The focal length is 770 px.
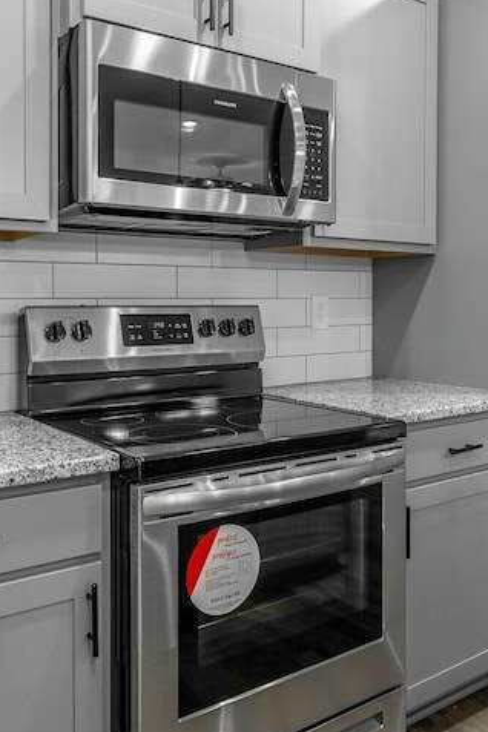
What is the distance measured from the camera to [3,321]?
81.2 inches

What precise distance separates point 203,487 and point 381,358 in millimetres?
1530

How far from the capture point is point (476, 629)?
7.88 ft

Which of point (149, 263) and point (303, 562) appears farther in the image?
point (149, 263)

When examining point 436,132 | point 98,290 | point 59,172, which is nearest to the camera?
point 59,172

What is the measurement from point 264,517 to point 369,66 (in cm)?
156

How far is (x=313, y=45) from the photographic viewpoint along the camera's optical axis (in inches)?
86.3

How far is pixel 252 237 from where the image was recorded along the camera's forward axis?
8.08 ft

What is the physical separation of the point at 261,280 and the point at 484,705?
4.92ft

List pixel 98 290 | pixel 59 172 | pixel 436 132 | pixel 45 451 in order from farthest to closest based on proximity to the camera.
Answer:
1. pixel 436 132
2. pixel 98 290
3. pixel 59 172
4. pixel 45 451

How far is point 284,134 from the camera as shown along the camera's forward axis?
2.09 metres

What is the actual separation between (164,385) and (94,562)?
77cm

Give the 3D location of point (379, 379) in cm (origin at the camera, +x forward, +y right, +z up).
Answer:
(291, 51, -4)

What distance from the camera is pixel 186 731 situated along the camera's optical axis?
1.63 m

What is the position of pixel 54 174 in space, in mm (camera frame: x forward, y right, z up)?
(1851, -469, 476)

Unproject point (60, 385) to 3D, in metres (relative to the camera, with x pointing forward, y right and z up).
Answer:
(2.05, -0.49, -0.05)

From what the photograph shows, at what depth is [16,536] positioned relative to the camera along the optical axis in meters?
1.45

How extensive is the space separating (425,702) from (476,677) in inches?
9.4

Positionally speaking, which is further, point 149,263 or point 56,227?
point 149,263

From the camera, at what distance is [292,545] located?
1784 mm

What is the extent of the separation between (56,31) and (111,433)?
0.99m

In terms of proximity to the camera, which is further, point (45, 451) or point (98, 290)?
point (98, 290)

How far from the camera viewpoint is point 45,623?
1506 millimetres
